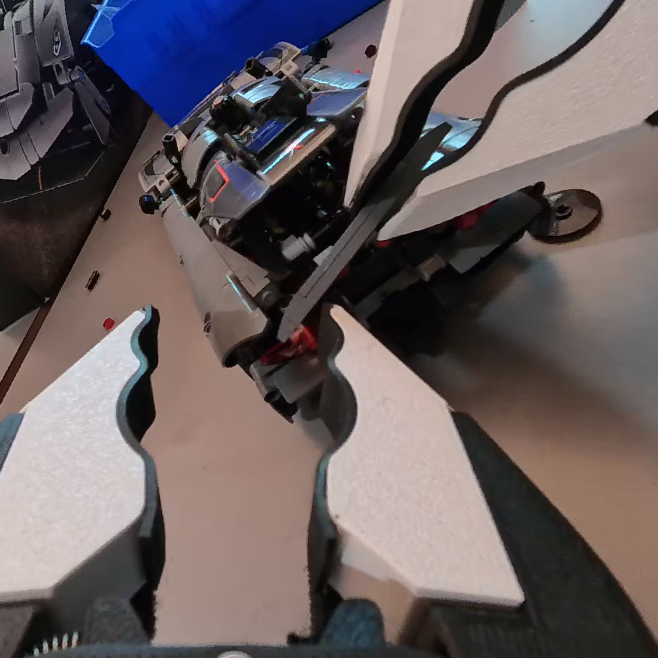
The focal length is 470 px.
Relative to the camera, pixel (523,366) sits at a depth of 180 mm.
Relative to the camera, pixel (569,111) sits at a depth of 108 mm.
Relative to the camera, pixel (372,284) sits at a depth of 167 mm.
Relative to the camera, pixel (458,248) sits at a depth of 171 mm.
